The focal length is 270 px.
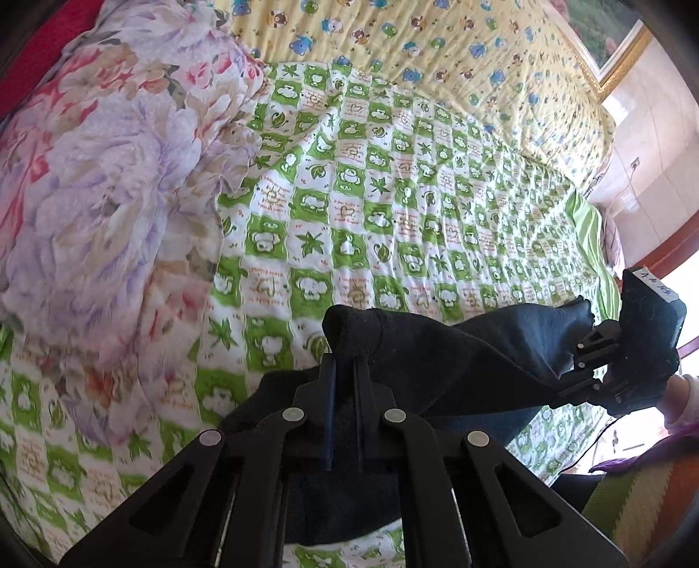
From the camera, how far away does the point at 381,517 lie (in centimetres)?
14.2

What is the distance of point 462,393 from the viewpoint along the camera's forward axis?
0.175m

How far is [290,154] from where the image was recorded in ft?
0.840

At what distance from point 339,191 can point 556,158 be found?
0.745m

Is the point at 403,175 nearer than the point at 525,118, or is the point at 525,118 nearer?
the point at 403,175

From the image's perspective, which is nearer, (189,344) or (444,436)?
(444,436)

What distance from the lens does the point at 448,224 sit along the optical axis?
345 millimetres

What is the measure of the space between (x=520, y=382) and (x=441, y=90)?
1.627 ft

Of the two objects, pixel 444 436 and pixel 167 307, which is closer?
pixel 444 436

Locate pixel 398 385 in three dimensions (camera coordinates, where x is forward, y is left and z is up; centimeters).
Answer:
(15.0, -3.2, -5.4)

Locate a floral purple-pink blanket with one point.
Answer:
(101,184)

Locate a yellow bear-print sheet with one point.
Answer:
(459, 57)

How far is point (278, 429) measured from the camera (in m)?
0.071

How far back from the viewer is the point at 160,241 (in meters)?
0.178

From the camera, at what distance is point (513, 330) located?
0.926ft

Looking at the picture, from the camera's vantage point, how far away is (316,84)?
1.008 feet

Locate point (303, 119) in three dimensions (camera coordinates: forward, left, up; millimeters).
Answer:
(304, 53, 233)

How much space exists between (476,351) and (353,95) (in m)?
0.389

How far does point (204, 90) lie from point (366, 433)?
30.3cm
